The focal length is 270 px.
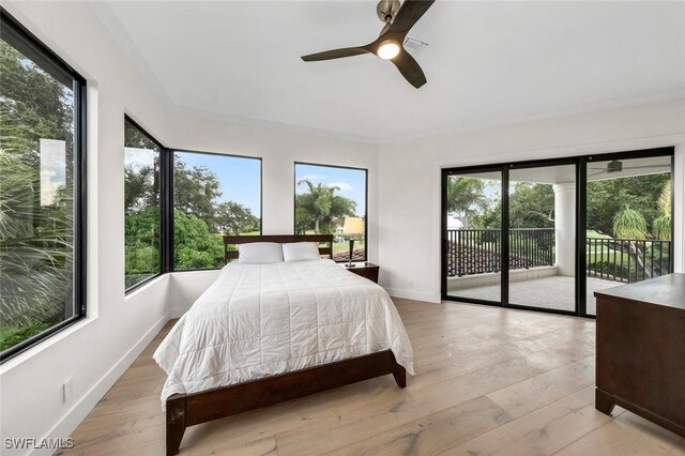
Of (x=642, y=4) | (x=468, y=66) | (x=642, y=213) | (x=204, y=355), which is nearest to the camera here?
(x=204, y=355)

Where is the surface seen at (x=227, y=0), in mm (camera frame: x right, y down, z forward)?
(-754, -1491, 1788)

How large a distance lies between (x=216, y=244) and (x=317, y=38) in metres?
2.88

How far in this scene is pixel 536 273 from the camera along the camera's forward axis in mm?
4082

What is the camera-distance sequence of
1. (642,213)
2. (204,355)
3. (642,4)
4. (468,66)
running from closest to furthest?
(204,355)
(642,4)
(468,66)
(642,213)

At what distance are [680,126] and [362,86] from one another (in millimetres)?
3500

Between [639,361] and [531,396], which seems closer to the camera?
[639,361]

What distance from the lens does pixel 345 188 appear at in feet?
15.3

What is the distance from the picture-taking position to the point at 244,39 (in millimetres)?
2174

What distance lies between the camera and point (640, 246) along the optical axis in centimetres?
337

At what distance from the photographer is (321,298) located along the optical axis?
190 centimetres

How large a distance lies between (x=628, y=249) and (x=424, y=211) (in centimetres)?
255

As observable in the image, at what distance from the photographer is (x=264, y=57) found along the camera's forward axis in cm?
241

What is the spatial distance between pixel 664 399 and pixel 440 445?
1.30m

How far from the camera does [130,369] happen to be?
2.31m

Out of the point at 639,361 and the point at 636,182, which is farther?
the point at 636,182

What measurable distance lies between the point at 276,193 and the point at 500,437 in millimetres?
3605

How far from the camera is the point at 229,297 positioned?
1783 millimetres

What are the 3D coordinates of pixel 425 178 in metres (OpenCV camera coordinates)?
(1.35, -0.81, 4.43)

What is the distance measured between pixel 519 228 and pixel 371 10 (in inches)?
142

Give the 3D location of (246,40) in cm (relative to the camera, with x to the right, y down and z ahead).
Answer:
(-77, -151, 219)

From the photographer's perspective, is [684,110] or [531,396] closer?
[531,396]

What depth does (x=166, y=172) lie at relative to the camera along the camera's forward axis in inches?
139
